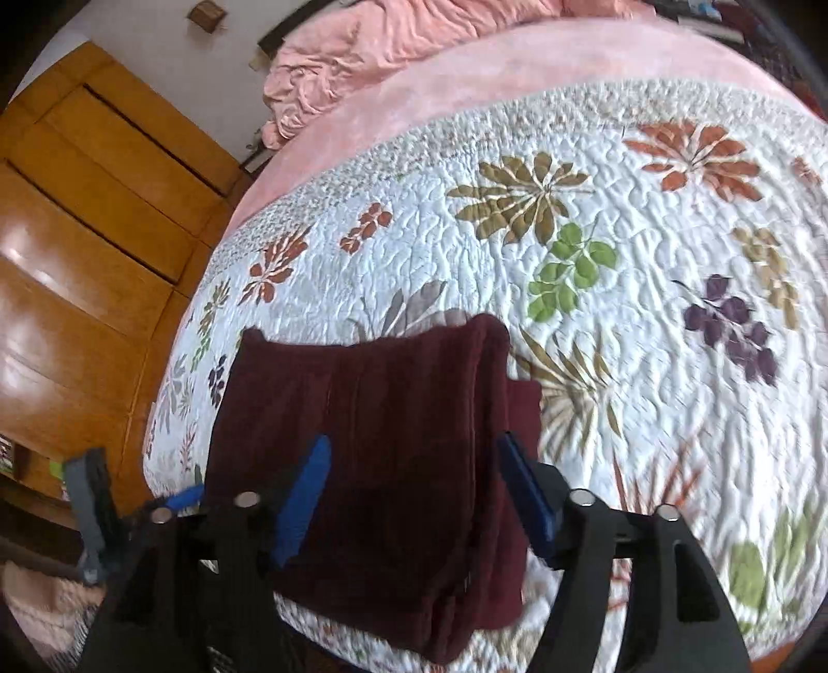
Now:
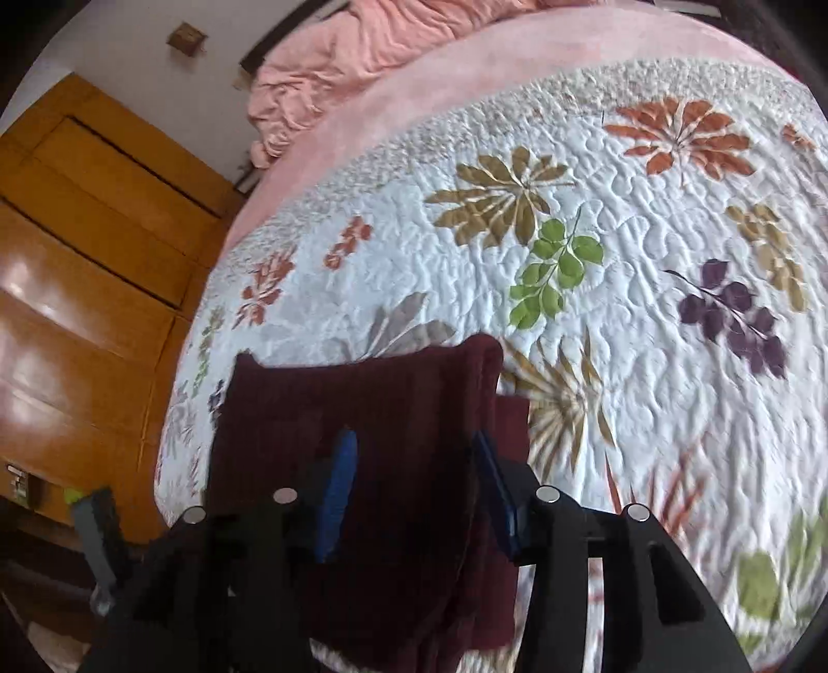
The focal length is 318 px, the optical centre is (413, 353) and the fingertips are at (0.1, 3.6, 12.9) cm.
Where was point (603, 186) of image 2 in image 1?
[619, 197]
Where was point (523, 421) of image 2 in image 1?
[536, 406]
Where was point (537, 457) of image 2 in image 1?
[550, 441]
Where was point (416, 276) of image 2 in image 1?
[436, 264]
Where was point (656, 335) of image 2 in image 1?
[662, 338]
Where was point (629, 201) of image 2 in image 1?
[643, 214]
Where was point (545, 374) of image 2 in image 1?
[559, 364]
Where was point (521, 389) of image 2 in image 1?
[536, 377]
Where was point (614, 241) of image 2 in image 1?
[627, 249]
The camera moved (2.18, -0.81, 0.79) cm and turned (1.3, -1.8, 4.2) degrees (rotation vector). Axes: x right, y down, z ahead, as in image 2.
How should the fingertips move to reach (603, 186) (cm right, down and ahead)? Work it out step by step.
Match in image 1: (619, 197)
Lens distortion: too large to triangulate
Estimated depth: about 20.4 cm
Right of the camera: about 15.9 cm
Down from the camera: about -14.0 cm
Offset = (right, down, depth) - fingertips = (15.9, -14.0, 20.4) - (0.1, 3.6, 12.9) = (15.8, -17.6, 7.5) cm
Is that point where the fingertips would close? no
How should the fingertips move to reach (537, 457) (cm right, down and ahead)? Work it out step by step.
Match in image 1: (550, 441)
Lens distortion: too large to triangulate
Estimated depth: about 16.8 cm
Right of the camera: about 7.3 cm
Down from the camera: about 6.0 cm
Offset = (right, down, depth) - fingertips = (7.3, 6.0, 16.8) - (0.1, 3.6, 12.9) = (7.2, 2.4, 3.9) cm
Is that point where the fingertips would close? no
